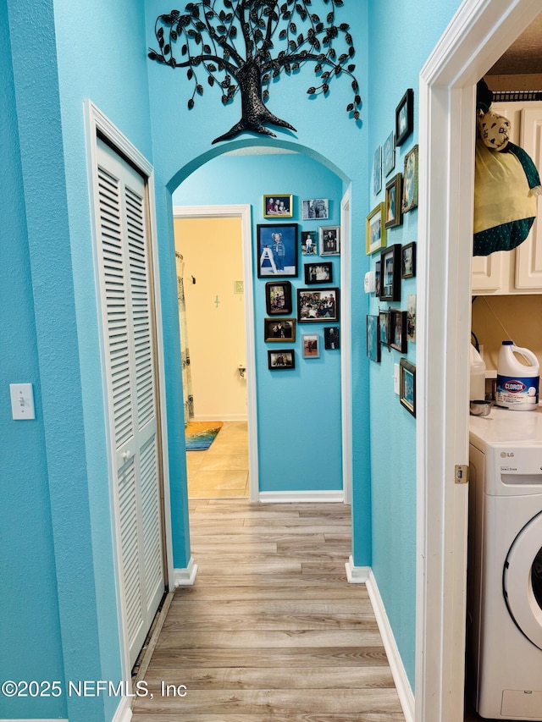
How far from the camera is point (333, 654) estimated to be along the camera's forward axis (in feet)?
6.20

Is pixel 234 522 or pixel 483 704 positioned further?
pixel 234 522

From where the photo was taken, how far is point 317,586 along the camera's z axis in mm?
2361

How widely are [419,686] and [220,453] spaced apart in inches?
127

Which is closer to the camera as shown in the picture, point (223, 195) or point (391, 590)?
point (391, 590)

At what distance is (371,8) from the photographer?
201 centimetres

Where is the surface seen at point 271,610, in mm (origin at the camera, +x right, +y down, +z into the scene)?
(2, 1193, 2178)

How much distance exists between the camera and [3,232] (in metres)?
1.36

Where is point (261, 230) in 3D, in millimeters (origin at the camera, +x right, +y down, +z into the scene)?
(-68, -911, 3188)

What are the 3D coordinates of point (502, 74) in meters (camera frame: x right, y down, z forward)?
(1.01, -1.25, 1.99)

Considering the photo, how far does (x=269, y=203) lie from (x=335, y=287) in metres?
0.74

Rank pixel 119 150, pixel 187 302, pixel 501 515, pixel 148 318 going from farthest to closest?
pixel 187 302
pixel 148 318
pixel 119 150
pixel 501 515

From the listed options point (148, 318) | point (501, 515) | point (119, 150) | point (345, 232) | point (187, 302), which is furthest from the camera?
point (187, 302)

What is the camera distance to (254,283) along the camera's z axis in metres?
3.26

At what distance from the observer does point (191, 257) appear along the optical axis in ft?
18.5

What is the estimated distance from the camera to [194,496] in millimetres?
3523

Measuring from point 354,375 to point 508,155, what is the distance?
119cm

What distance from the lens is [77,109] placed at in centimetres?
135

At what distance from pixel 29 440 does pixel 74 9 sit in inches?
51.4

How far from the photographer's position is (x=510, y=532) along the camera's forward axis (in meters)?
1.44

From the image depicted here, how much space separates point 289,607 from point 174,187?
2.15 meters

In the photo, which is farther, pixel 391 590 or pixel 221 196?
pixel 221 196

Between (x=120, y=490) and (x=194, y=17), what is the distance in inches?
81.7
